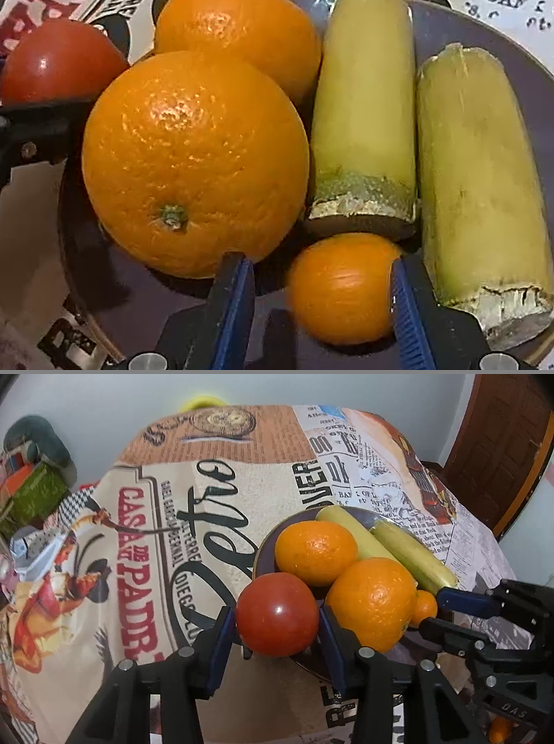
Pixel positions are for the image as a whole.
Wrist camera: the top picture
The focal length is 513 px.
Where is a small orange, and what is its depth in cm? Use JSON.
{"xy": [345, 289], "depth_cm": 12.3}
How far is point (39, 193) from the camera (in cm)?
19.5
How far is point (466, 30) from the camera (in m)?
0.21
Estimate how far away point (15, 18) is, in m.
0.27
